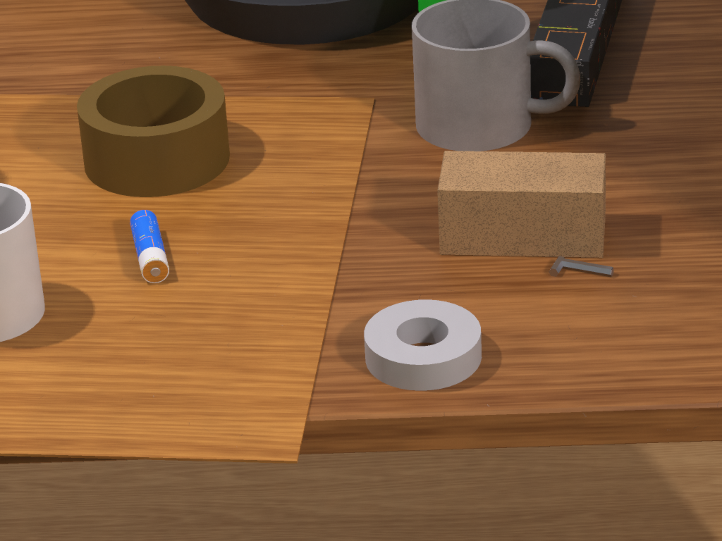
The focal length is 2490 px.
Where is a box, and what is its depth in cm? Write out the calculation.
Position in the image: (522, 203)
Edge pixels: (438, 203), (605, 205)
Apparent size = √((605 - 438)² + (205 - 203)²) = 167 px
Physical size ≈ 10.8 cm
Distance from the camera = focal length · physical size / apparent size = 2490 · 10.8 / 167 = 161.0 cm
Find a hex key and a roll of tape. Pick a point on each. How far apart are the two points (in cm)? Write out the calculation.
Hex key: at (579, 267), depth ≈ 161.0 cm
Roll of tape: at (158, 148), depth ≈ 169.7 cm
Difference across the image ≈ 29.0 cm
Depth difference = 169.7 - 161.0 = 8.7 cm
Distance = √(difference across the image² + depth difference²) = √(29.0² + 8.7²) = 30.3 cm
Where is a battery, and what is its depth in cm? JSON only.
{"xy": [149, 246], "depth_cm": 162.6}
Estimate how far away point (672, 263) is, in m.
1.616
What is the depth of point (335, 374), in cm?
152.8
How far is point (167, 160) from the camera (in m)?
1.702
